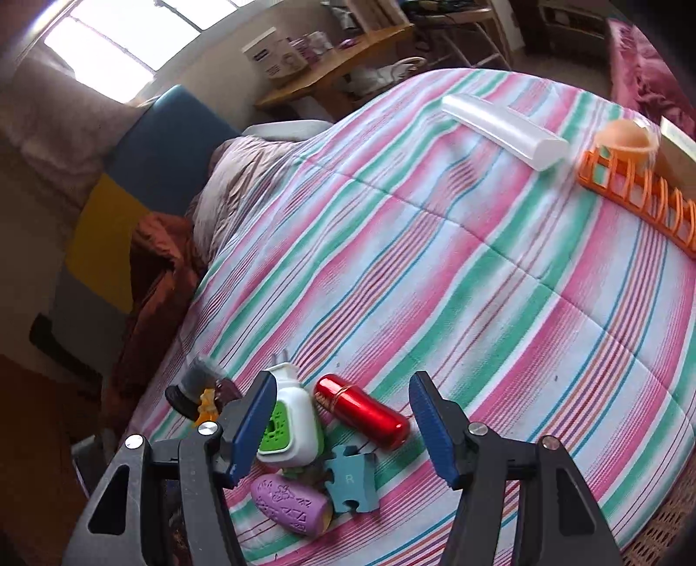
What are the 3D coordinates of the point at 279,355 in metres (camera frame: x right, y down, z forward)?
(-0.059, 0.048, 0.242)

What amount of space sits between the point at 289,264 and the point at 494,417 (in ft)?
0.80

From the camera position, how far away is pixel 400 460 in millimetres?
150

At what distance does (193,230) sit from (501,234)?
0.64 m

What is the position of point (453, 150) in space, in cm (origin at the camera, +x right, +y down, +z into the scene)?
(11.5, -15.7, 22.3)

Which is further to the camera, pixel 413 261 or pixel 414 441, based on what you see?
pixel 413 261

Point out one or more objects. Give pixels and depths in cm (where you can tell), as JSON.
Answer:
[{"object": "white tube", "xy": [505, 131], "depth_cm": 16.5}, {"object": "red capsule", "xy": [361, 409], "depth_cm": 15.8}, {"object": "orange rack", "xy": [640, 196]}]

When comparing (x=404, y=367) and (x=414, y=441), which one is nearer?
(x=414, y=441)

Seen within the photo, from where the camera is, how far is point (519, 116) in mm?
160

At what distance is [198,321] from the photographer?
0.35 metres

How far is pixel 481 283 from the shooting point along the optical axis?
0.17m

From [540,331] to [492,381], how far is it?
0.04 meters

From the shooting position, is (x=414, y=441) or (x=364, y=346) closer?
(x=414, y=441)

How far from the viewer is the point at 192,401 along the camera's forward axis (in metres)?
0.24

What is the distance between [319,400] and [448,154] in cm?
25.6

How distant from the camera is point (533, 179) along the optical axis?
16.7 centimetres

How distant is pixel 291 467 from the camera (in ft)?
0.53

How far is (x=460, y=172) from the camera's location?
0.688 feet
